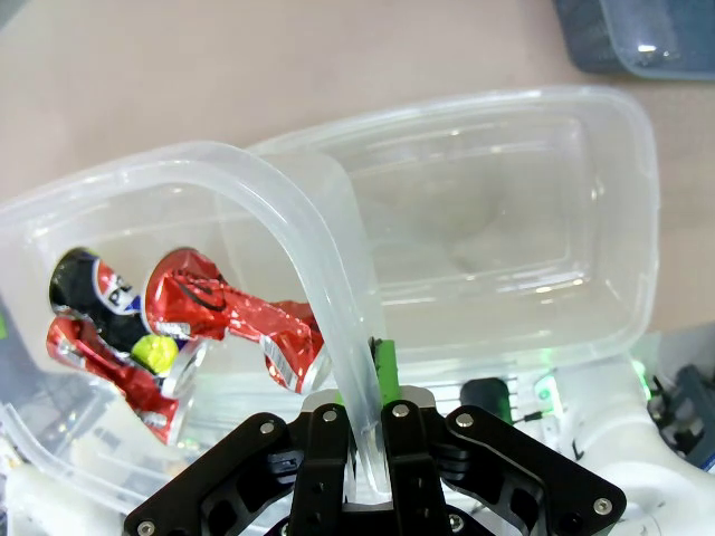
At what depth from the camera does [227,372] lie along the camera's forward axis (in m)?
0.484

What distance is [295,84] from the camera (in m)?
0.339

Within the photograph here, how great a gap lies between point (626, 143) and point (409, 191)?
211mm

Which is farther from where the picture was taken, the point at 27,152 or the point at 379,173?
the point at 27,152

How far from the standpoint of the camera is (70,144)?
0.409 meters

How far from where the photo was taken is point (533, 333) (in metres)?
0.390

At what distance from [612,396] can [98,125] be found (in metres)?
0.706

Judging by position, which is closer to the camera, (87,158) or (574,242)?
(574,242)

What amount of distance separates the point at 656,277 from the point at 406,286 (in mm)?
266

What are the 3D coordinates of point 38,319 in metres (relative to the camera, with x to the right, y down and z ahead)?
(-0.566, 0.077, 0.557)

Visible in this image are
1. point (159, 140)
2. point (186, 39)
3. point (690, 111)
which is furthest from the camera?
point (159, 140)

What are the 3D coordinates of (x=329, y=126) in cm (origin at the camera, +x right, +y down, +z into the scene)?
(-2.6, -13.6, 35.0)

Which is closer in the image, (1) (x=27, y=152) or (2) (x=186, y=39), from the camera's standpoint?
(2) (x=186, y=39)

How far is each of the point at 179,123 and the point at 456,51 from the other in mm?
281

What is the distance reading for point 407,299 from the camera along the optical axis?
15.84 inches

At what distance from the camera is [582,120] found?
0.301 metres

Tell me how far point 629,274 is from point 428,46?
0.953ft

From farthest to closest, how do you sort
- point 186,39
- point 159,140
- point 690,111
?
1. point 159,140
2. point 186,39
3. point 690,111

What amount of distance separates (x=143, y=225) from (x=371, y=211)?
0.267m

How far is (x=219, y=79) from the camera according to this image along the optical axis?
34.9cm

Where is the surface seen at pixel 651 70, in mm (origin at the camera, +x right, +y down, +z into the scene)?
(265, -185, 261)

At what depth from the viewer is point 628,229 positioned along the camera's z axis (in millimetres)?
328

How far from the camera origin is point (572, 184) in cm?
32.6
